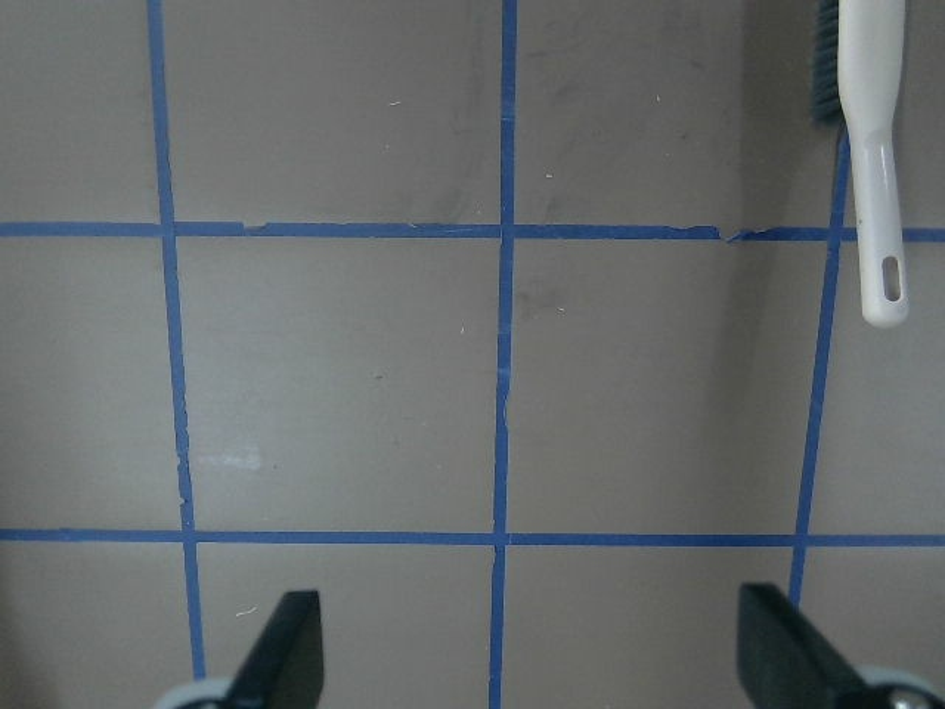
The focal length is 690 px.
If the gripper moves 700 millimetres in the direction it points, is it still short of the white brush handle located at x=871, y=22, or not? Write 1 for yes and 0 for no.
0
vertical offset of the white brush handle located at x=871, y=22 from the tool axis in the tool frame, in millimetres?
Up 233 millimetres.
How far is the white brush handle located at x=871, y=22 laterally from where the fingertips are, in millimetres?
Right 227 millimetres.
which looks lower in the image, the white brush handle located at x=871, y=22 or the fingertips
The fingertips.
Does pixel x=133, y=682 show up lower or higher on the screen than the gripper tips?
Lower.
